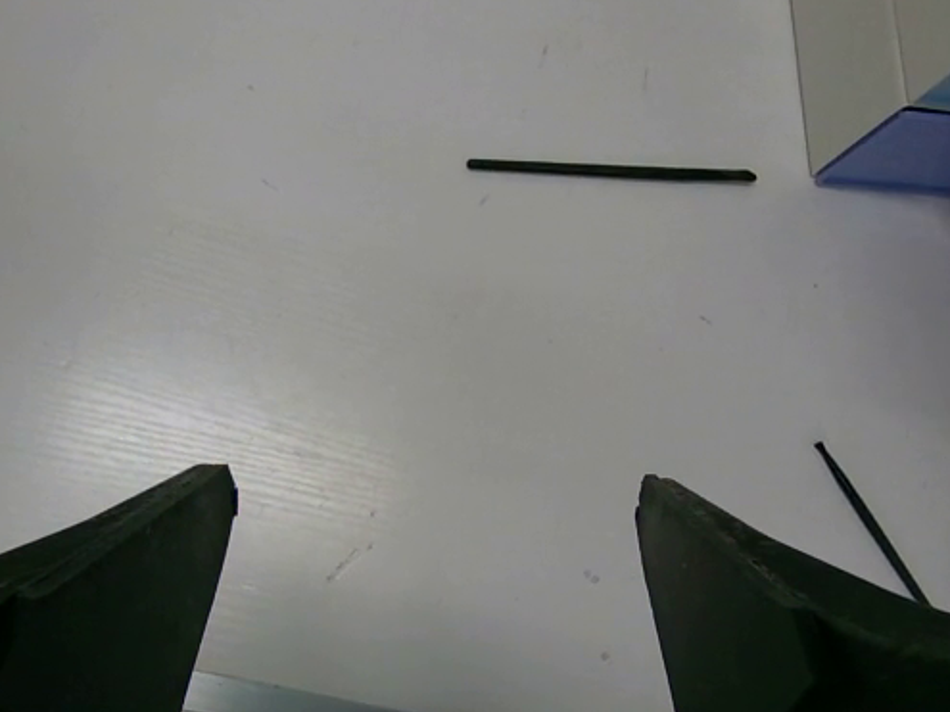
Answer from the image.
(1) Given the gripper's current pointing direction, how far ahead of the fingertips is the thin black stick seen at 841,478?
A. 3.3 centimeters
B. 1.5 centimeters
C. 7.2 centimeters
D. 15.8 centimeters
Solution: D. 15.8 centimeters
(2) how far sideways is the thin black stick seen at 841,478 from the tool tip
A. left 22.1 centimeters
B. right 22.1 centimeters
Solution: B. right 22.1 centimeters
